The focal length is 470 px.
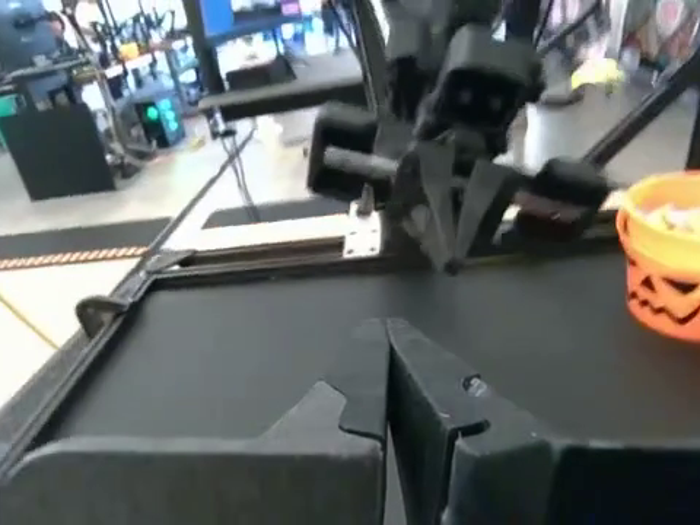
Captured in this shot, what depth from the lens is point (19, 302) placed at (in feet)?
8.534

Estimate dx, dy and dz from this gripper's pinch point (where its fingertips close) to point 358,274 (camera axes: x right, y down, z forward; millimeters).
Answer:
(2, -3, 531)

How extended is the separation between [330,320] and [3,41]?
4.823 metres

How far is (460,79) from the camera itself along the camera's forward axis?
0.898ft

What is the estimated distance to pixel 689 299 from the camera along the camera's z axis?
1.408ft

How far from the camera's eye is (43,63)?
4.114 meters

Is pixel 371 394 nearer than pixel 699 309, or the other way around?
pixel 371 394

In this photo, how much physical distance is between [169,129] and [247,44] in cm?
412.2

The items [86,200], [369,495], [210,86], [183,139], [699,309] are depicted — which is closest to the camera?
[369,495]

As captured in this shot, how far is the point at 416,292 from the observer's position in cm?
58.7

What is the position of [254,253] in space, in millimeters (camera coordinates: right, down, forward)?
(-145, -14, 714)

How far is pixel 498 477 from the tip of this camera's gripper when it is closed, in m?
0.062

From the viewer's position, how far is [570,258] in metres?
0.596

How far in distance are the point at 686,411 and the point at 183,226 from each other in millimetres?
3154

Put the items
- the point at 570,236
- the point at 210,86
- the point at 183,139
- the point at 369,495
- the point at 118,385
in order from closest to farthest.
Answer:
the point at 369,495 < the point at 570,236 < the point at 118,385 < the point at 210,86 < the point at 183,139

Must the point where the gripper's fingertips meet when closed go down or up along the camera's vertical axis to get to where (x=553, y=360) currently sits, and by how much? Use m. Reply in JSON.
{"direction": "down", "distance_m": 0.074}

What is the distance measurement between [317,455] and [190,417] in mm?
470

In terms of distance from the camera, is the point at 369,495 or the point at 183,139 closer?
the point at 369,495

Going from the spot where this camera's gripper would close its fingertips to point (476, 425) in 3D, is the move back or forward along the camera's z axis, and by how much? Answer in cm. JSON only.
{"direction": "back", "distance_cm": 4.8}

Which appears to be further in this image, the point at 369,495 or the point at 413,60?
the point at 413,60

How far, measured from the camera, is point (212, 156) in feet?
14.950

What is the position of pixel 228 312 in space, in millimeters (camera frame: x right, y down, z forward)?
(-158, 65, 609)

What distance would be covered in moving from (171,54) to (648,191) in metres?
5.550

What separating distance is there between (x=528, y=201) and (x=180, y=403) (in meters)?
0.383

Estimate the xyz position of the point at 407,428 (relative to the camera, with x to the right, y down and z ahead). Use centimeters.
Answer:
(1.0, 3.0, 8.5)

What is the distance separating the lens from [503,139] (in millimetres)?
305

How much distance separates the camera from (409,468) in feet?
0.284
